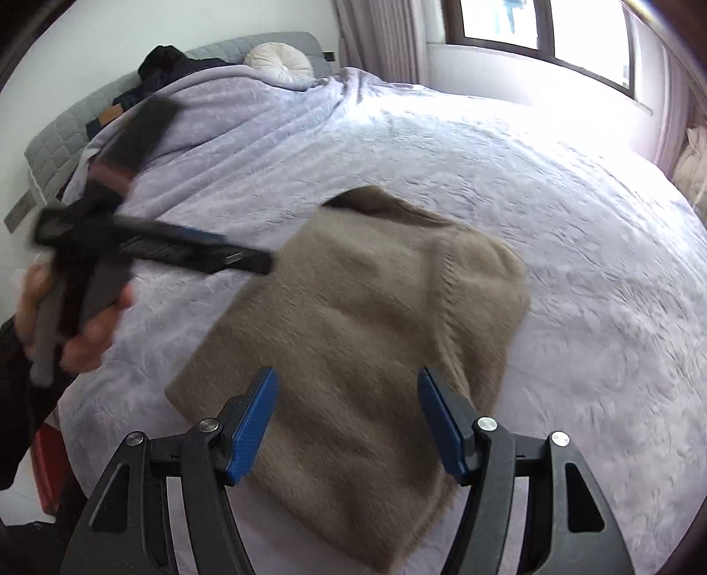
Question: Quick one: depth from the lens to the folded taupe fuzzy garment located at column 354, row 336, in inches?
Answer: 6.4 inches

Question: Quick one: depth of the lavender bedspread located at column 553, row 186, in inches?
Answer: 12.3 inches

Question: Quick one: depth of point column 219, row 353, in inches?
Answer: 6.5 inches

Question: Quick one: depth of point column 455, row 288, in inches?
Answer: 6.7 inches

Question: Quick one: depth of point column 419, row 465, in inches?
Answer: 4.6 inches

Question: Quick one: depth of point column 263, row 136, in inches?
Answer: 23.5 inches

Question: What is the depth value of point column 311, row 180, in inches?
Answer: 15.7 inches

